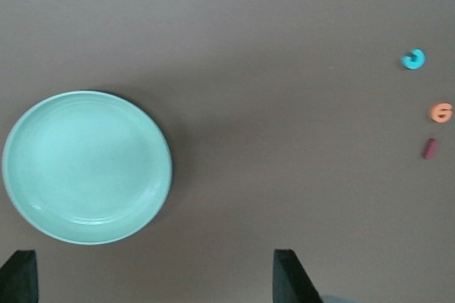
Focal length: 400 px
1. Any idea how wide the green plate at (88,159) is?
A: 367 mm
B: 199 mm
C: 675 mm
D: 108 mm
B
